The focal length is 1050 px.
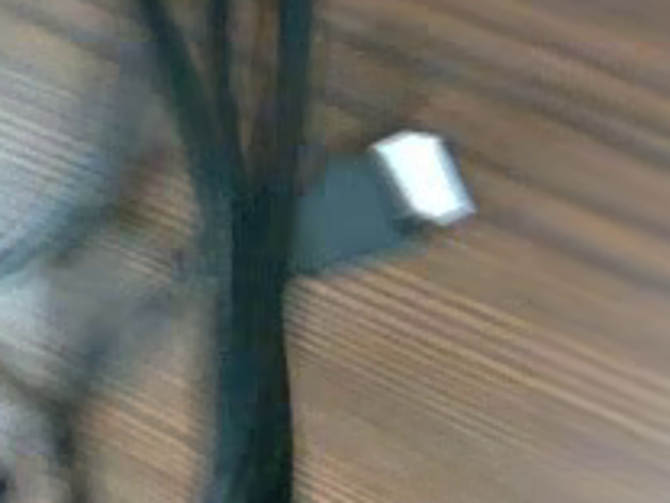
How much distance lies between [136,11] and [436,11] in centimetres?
5.9

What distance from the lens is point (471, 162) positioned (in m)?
0.20

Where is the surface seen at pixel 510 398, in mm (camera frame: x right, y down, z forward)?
(31, 27, 204)

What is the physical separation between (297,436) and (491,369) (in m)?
0.04

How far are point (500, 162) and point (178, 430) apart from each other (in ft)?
0.29

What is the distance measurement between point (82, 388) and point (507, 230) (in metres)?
0.10

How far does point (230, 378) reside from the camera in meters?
0.22

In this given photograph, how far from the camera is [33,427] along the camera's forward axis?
0.24 m

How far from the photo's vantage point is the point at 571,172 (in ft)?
0.63

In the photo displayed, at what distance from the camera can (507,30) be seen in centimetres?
19.2

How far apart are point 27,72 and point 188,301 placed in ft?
0.20

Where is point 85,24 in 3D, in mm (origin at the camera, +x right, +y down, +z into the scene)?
(-52, -47, 214)

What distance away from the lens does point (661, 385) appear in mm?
195

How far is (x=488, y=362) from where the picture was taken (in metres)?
0.20

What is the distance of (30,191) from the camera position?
0.741ft

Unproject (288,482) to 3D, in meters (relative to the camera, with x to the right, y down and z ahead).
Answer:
(-0.010, 0.048, 0.221)

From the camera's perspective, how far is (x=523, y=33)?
191 millimetres
